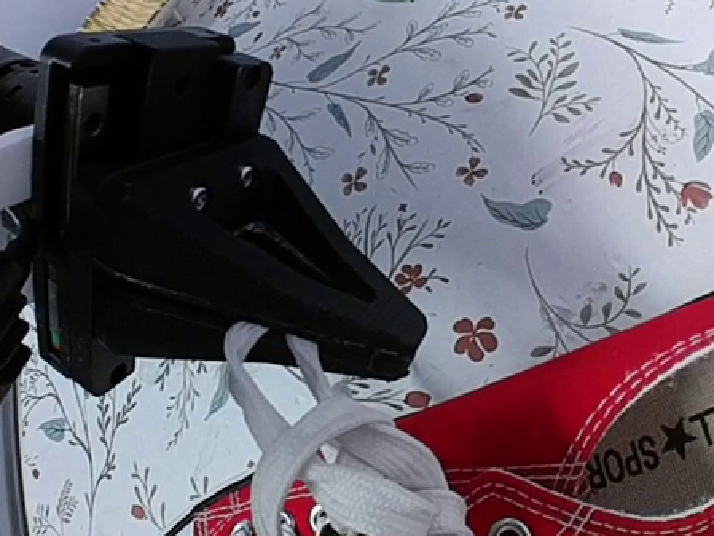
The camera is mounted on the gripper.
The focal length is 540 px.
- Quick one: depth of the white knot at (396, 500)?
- Roughly 8.8 cm
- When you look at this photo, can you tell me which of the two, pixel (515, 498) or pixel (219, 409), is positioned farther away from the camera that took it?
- Pixel (219, 409)
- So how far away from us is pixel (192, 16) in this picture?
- Roughly 40.2 cm
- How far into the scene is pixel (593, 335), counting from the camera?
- Roughly 16.3 cm
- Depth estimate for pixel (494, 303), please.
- Roughly 18.5 cm
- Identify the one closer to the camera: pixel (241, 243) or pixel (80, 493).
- Pixel (241, 243)
